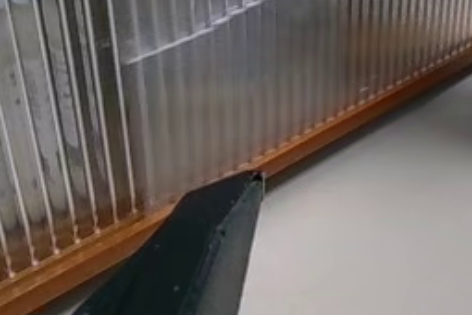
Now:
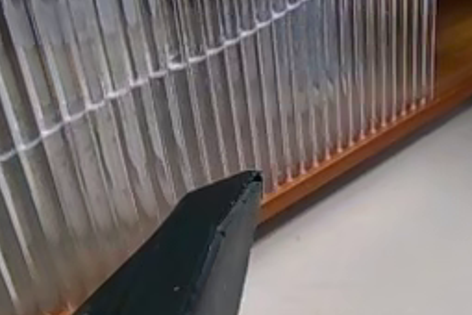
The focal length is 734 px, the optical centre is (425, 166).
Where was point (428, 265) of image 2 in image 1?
[376, 268]
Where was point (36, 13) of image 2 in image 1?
out of view
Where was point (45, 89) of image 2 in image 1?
out of view
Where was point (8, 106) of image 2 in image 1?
out of view
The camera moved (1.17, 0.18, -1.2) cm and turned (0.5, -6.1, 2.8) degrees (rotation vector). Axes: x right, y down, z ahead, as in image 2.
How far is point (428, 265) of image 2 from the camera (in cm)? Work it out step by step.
Same point in image 1: (376, 268)
Lens distortion: small
With the camera's turn undone = (376, 268) rotated by (-0.5, 6.1, -2.8) degrees = (459, 275)
Disparity in x = 459 - 428 = 31 px
Pixels from centre = 459 - 425 = 34 px
Depth = (focal length × move right - pixels from centre × move ahead) / disparity = (734 × 1.17 - 34 × (-1.2)) / 31 = (858.78 - (-40.8)) / 31 = 899.58 / 31 = 29.0 cm
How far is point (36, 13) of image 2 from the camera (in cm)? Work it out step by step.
Same point in image 1: out of view, so can't triangulate
Depth ≈ 20.3 cm
